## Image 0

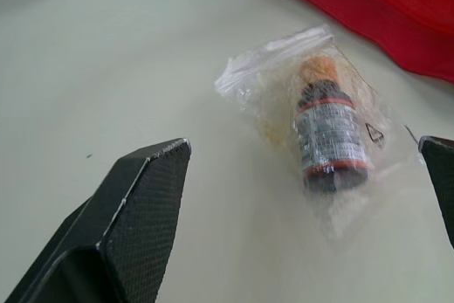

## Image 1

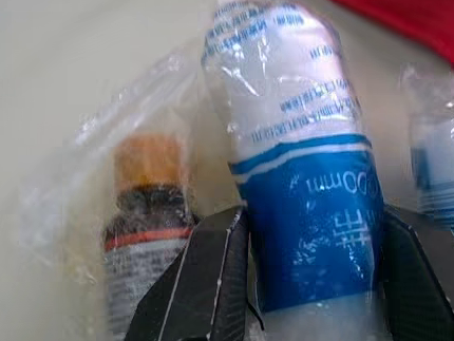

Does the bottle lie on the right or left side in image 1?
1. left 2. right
1

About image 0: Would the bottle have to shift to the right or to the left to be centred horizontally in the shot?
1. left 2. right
1

